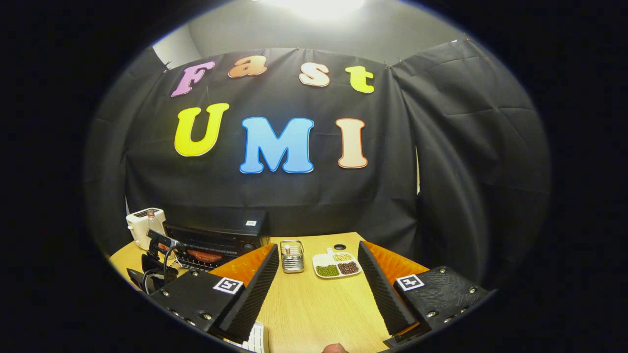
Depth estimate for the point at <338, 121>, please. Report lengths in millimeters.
718 millimeters from the camera.
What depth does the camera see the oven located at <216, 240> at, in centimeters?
34.2 centimeters or so.
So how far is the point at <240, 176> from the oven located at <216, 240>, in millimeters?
The distance is about 381 millimeters.
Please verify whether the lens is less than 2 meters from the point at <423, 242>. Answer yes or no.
Yes
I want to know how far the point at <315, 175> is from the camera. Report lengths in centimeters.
The point at <315, 175> sits about 71.1 centimeters away.
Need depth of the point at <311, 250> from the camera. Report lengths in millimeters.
The point at <311, 250> sits about 572 millimeters away.
